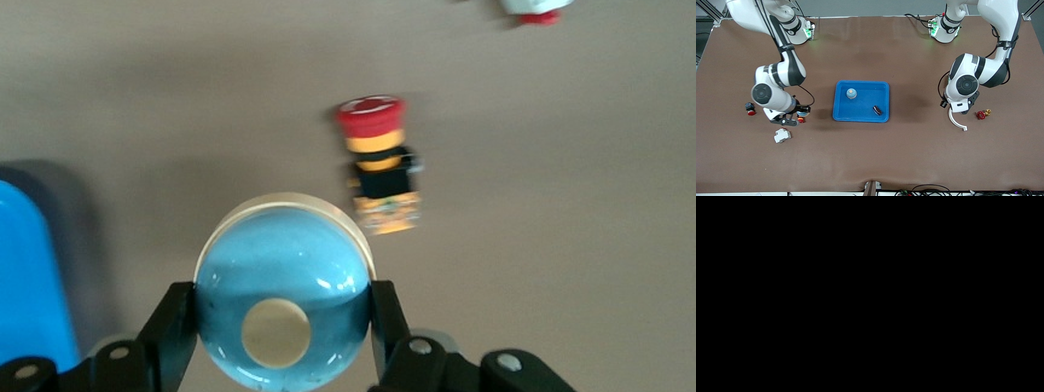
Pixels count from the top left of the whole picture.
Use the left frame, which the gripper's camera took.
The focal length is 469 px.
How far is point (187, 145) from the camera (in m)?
0.290
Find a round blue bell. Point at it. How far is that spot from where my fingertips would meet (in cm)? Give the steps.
Where the fingertips would meet: pixel (281, 302), depth ≈ 16.4 cm
Round blue bell: pixel (279, 315), depth ≈ 13.2 cm
Ahead = object depth - fingertip depth = 13.2 - 16.4 = -3.2 cm
Right of the fingertips ≈ 0.2 cm
Down from the fingertips ≈ -0.8 cm
Distance = sqrt(ahead^2 + right^2 + down^2) = sqrt((-3.2)^2 + 0.2^2 + (-0.8)^2) = 3.3 cm
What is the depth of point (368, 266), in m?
0.156
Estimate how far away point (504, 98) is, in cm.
28.8
